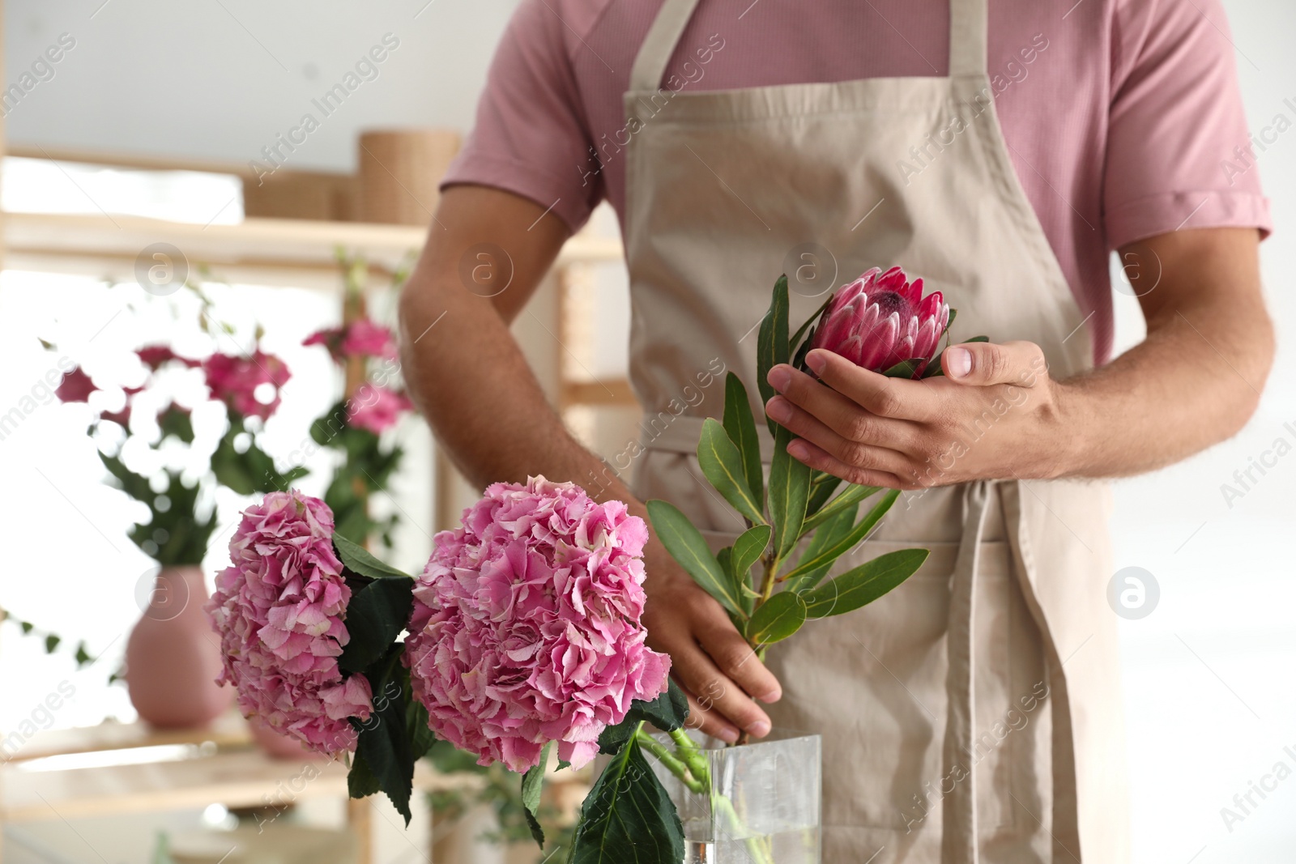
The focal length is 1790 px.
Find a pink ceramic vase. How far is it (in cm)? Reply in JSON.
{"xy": [175, 654], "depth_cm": 224.5}
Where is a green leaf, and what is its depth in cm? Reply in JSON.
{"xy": [388, 734], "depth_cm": 98.2}
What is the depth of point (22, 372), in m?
2.445
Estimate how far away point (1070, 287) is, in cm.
138.1
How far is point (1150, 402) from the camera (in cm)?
120.7
